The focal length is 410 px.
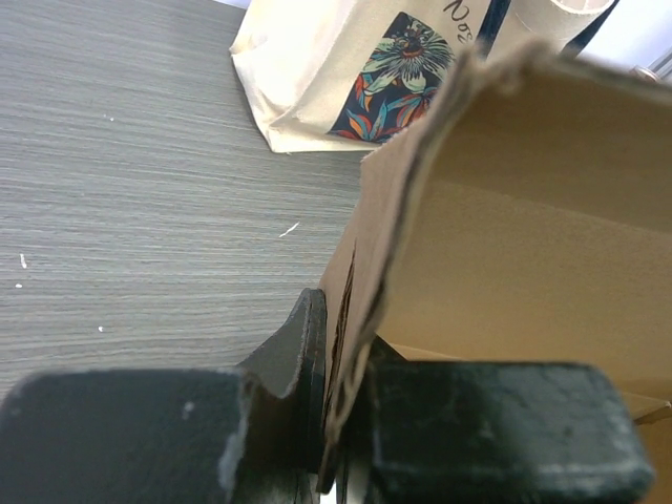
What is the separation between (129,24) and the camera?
0.411 m

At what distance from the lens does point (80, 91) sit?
346 mm

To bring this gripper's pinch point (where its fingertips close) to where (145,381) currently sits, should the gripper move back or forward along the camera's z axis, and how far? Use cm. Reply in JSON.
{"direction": "back", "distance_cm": 11.6}

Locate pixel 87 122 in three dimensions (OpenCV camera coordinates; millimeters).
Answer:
(-203, -107, 332)

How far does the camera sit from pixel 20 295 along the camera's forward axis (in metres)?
0.249

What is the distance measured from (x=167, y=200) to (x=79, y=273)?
85 millimetres

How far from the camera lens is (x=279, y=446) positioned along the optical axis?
5.3cm

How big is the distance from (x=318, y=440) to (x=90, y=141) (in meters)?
0.334

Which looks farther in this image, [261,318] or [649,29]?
[649,29]

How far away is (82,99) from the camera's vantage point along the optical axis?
34.2 cm

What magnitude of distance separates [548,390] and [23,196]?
13.57 inches

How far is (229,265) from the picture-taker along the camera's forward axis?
31.3 cm

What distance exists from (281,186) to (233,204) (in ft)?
0.166

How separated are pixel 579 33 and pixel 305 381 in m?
0.319

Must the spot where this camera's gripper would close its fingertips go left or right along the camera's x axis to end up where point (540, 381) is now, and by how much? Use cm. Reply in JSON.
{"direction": "right", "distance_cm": 2.0}

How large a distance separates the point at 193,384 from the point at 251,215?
320 millimetres

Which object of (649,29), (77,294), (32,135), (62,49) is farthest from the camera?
(649,29)

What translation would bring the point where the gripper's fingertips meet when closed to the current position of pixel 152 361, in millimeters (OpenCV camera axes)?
(-112, 49, 109)

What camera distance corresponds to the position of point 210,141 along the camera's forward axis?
37.1 centimetres

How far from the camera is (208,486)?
1.14 inches

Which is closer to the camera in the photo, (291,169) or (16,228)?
(16,228)

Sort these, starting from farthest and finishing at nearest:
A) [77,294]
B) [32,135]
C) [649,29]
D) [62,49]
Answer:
[649,29] → [62,49] → [32,135] → [77,294]

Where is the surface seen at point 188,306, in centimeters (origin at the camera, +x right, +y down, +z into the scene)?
(-10.3, 3.6, 28.5)

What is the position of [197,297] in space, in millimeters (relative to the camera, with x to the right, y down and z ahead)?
(-98, 31, 291)

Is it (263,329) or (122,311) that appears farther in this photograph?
(263,329)

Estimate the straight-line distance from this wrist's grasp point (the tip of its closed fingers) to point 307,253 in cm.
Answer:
19.8

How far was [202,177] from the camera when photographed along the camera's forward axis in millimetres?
346
